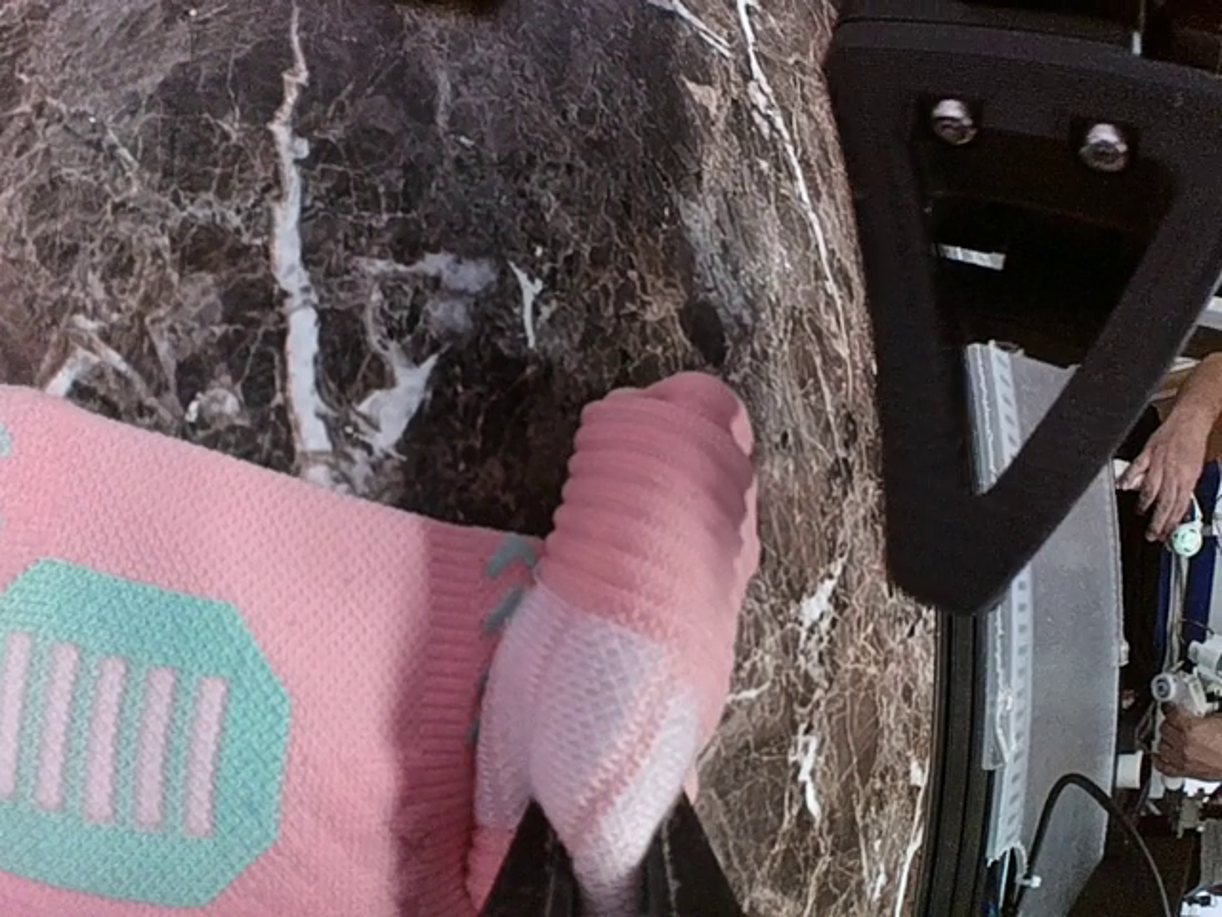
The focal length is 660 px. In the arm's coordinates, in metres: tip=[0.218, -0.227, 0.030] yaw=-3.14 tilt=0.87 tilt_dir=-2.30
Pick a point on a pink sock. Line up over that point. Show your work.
Pink sock: pixel (613, 663)
Going straight down, the gripper lands at: (535, 778)
Error right in the image ≈ -0.011 m, after correcting for the viewing angle (in raw pixels, the point is right of the landing spot)
Error up in the image ≈ 0.025 m
Image right, in the arm's axes = (cos(yaw), sin(yaw)) = (cos(-3.14), sin(-3.14)) = (-1.000, -0.002)
Image up, in the arm's axes = (-sin(yaw), cos(yaw)) = (0.002, -1.000)
Move = error right × image right + error up × image up = -0.011 × (-1.000, -0.002) + 0.025 × (0.002, -1.000) = (0.011, -0.025) m
Goal = tip + move = (0.218, -0.227) + (0.011, -0.025) = (0.229, -0.252) m
Length of the move = √(0.011² + (-0.025)²) = 0.027 m
Already lined up (within 0.02 m)? 0.027 ≥ 0.02, so no
